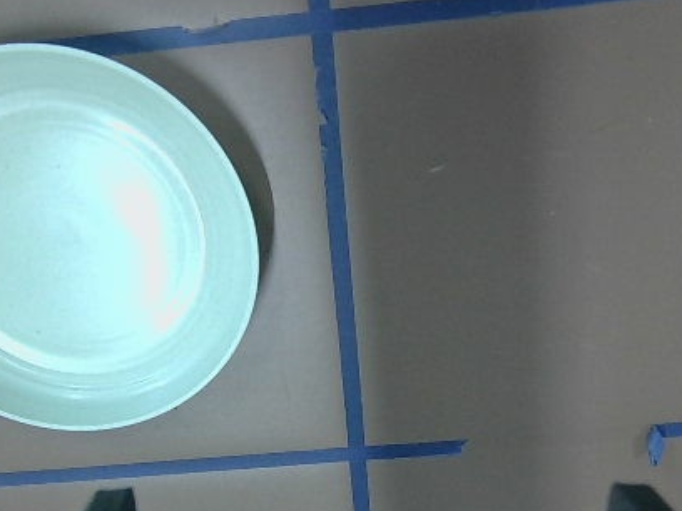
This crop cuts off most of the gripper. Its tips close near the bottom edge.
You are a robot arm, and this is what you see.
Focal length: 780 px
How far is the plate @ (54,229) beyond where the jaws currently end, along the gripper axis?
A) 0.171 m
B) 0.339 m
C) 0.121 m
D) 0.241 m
D)
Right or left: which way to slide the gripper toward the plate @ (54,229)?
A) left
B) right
A)
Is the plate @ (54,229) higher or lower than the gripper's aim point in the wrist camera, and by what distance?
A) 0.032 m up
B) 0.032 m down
A)
